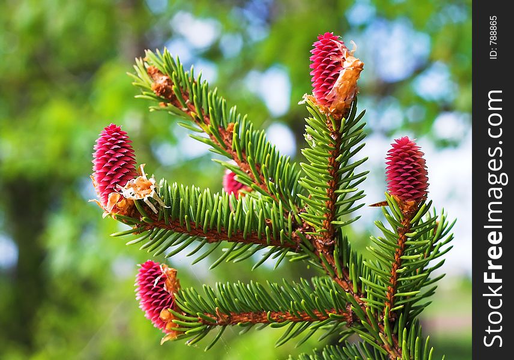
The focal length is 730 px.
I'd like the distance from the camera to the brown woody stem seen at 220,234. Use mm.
About 280 millimetres.

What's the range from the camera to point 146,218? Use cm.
Roughly 26.5 centimetres.

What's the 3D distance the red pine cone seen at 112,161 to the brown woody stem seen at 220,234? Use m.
Around 0.050 metres.

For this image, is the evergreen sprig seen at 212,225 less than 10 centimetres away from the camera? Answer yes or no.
no

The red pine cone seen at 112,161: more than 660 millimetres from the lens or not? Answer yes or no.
no

